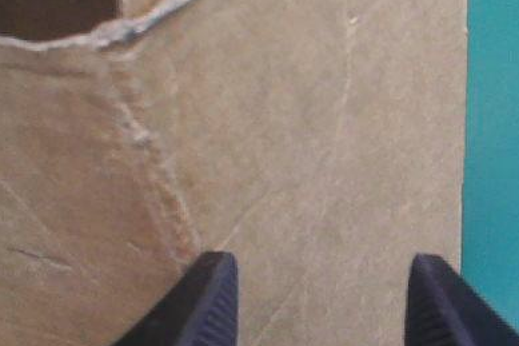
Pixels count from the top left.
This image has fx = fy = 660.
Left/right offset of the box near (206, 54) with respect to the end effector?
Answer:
2 centimetres left
